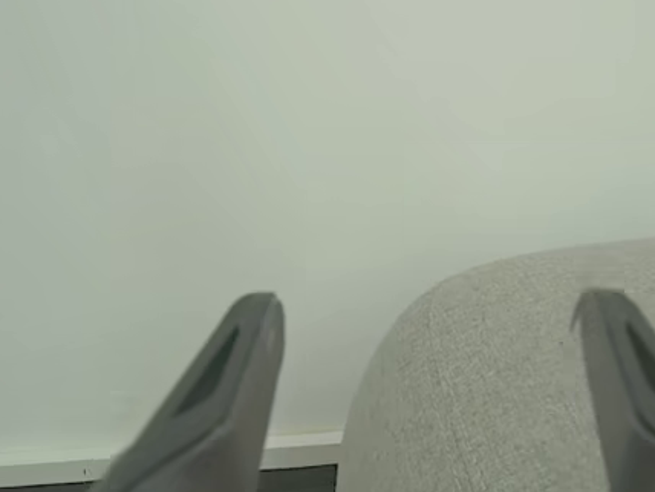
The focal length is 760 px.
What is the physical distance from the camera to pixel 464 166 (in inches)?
19.07

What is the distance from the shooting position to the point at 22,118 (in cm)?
45.5

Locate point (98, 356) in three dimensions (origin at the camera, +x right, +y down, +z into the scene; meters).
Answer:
(-0.158, 0.077, 0.544)

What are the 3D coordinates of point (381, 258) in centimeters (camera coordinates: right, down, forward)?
(3.8, 0.8, 51.6)

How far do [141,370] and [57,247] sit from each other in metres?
0.11

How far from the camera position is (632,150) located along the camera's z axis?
19.02 inches

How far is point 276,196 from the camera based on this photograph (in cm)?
48.9

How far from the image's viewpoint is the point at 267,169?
18.89 inches

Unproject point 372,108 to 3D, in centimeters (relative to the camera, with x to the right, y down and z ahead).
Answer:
(2.8, -8.4, 46.2)

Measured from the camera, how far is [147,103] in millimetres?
454

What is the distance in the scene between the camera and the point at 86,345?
538mm

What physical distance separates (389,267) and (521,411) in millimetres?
270

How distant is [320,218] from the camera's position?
0.50 meters

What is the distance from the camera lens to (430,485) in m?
0.26

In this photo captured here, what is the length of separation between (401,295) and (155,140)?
195mm

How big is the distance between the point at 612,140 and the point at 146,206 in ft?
0.99

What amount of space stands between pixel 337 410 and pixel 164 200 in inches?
8.32

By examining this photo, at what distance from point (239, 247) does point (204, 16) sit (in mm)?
150
